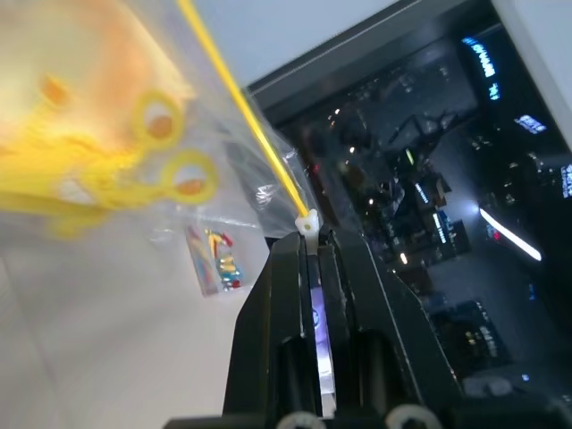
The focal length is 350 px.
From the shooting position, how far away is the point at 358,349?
62 millimetres

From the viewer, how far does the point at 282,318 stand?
0.213 ft

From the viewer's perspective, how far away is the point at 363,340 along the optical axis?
2.41 inches

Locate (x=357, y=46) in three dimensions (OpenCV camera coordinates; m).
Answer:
(0.156, -0.363, 0.749)

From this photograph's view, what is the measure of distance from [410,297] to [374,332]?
1.2 cm

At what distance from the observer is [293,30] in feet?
2.334

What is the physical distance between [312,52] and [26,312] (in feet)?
2.316

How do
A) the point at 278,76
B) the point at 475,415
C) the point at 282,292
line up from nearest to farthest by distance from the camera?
the point at 475,415 < the point at 282,292 < the point at 278,76

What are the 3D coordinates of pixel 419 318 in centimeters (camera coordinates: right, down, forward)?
(2.4, 1.9, 6.3)

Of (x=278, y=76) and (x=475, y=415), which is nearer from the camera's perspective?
(x=475, y=415)

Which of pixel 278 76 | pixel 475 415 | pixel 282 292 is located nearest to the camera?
pixel 475 415

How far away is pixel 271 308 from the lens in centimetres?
6.7

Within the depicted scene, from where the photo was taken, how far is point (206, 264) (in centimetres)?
36.5

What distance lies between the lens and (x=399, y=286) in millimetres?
70

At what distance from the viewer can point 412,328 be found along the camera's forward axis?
2.41 inches

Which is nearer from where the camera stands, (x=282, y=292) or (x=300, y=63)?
(x=282, y=292)

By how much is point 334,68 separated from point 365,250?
77.7 centimetres

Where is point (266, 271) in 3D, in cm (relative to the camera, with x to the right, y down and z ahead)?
(-0.4, 1.3, 7.8)

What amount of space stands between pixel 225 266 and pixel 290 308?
0.339 metres

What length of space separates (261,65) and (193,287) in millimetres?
547

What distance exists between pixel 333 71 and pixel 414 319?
799 millimetres

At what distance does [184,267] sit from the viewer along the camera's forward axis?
332 mm
